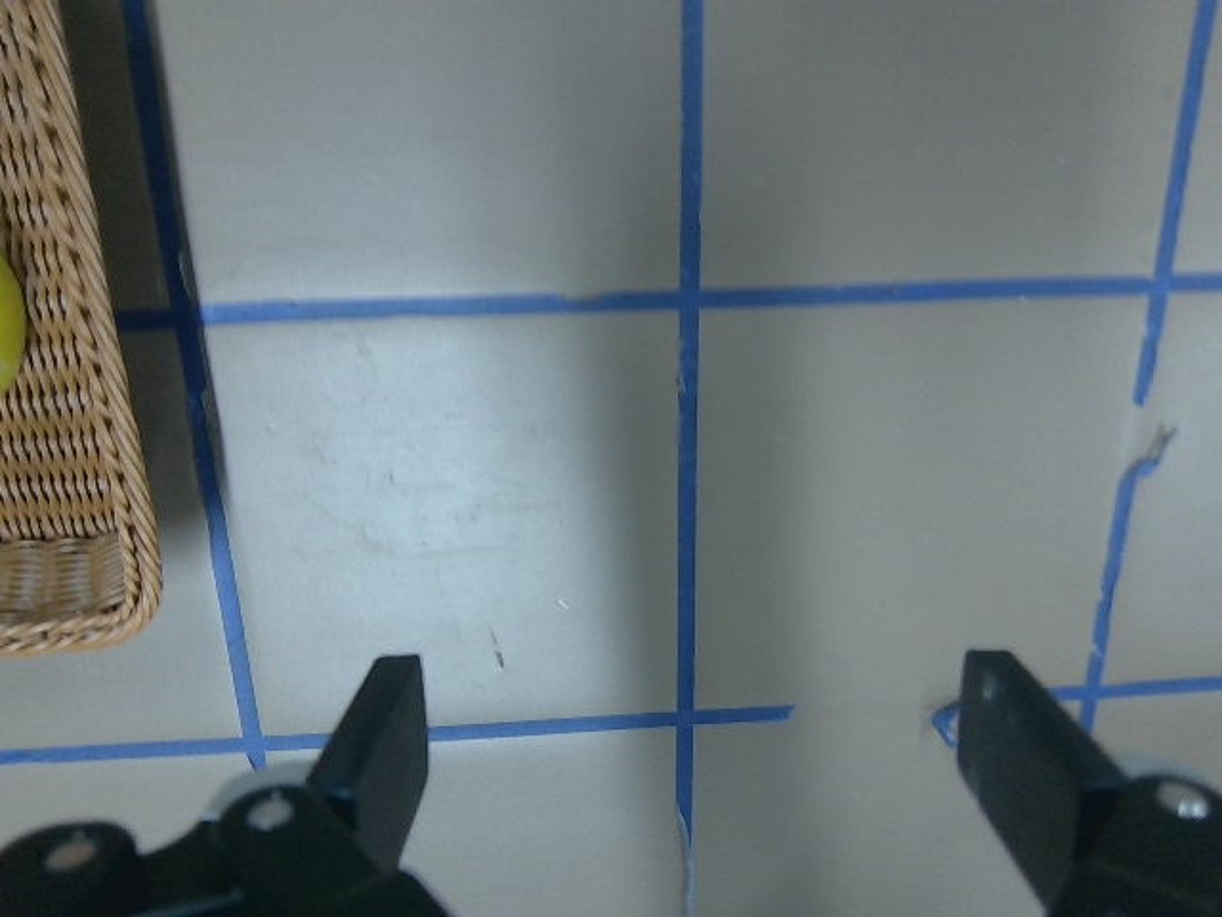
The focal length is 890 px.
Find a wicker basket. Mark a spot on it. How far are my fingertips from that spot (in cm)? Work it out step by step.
Where the fingertips would meet: pixel (690, 672), depth ≈ 15.9 cm
Wicker basket: pixel (75, 383), depth ≈ 39.7 cm
Forward = object depth − fingertip depth = 39.7 − 15.9 = 23.8 cm
Right of the fingertips ≈ -25.7 cm
Down from the fingertips ≈ -7.1 cm
Straight-line distance = √(forward² + right² + down²) = √(23.8² + (-25.7)² + (-7.1)²) = 35.7 cm
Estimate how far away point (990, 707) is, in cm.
13.2
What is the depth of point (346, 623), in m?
0.471
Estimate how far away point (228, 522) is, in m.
0.449
